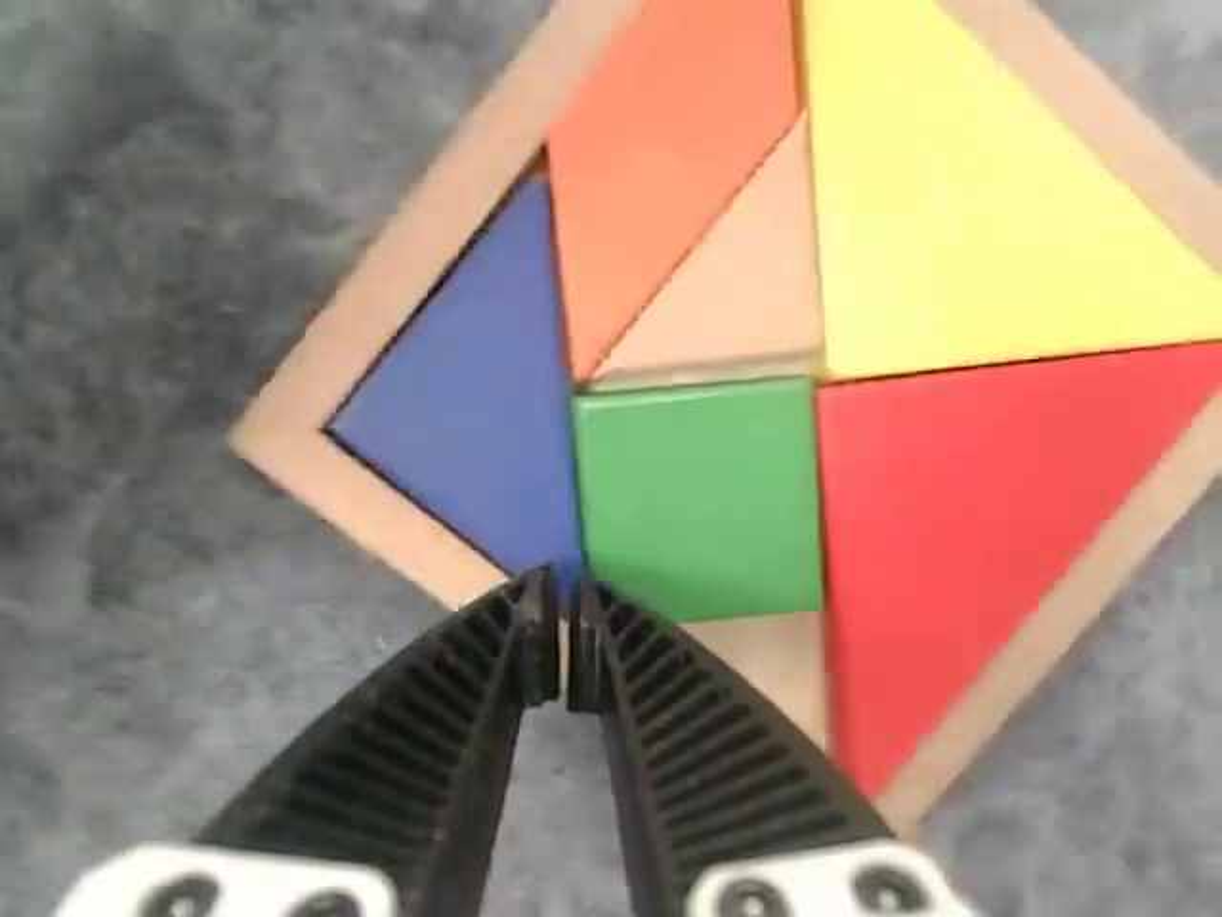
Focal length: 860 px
| the green square width (real) | 3.4 cm |
| spatial distance the green square at (697, 497) to the orange parallelogram at (669, 155) | 4.9 cm |
| spatial distance the dark blue triangle at (468, 409) to the yellow triangle at (974, 191) | 7.8 cm |
